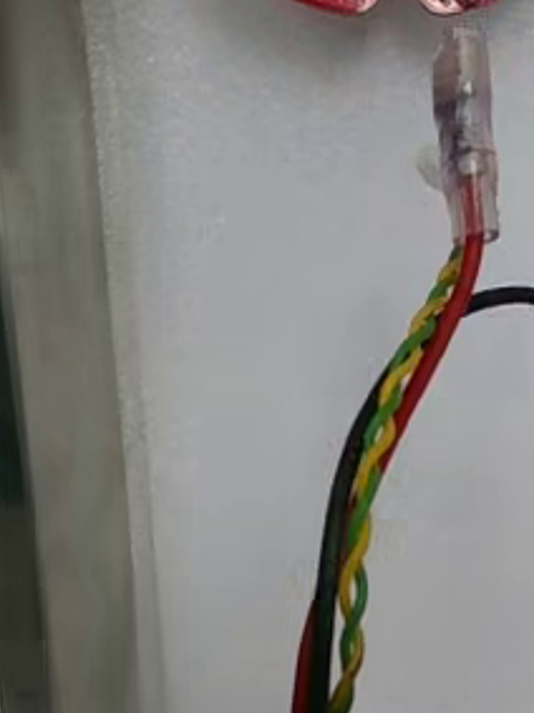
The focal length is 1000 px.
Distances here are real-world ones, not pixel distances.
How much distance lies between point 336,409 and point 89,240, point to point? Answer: 6.0 centimeters.
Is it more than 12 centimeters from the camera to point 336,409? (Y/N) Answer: Y.
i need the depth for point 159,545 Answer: 20.8 centimeters.
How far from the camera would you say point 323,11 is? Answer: 19.8 centimeters.
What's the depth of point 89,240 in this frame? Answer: 20.5 centimeters.
